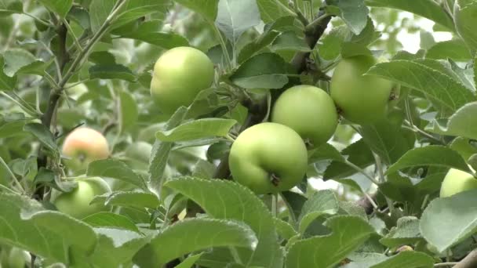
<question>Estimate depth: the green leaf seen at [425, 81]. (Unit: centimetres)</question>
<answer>93.7 cm</answer>
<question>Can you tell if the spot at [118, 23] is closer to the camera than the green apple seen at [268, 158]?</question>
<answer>no</answer>
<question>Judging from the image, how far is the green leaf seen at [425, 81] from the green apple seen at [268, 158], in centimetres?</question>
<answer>14.5 cm</answer>
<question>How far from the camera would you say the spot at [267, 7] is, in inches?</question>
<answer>43.7 in</answer>
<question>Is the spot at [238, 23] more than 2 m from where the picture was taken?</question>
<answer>no</answer>
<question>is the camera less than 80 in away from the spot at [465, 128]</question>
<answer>yes</answer>
